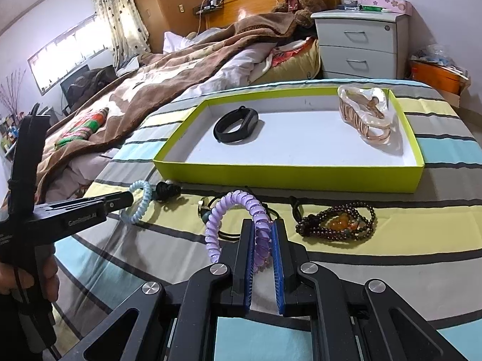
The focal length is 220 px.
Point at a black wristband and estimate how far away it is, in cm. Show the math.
Pixel: (249, 116)
Opposite edges: (214, 136), (257, 115)
Size in the image = √((257 - 214)² + (136 - 115)²) = 48 px
Physical size ≈ 6.4 cm
Distance from the camera = focal length · physical size / size in the image = 220 · 6.4 / 48 = 29.3 cm
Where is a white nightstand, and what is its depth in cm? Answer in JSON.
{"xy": [360, 43], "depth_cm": 76.9}
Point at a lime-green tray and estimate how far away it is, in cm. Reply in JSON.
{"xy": [194, 149], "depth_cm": 28.8}
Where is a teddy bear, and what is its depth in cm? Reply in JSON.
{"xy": [302, 0], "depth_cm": 86.6}
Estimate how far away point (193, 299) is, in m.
0.06
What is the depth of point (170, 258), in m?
0.17
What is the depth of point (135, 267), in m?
0.17
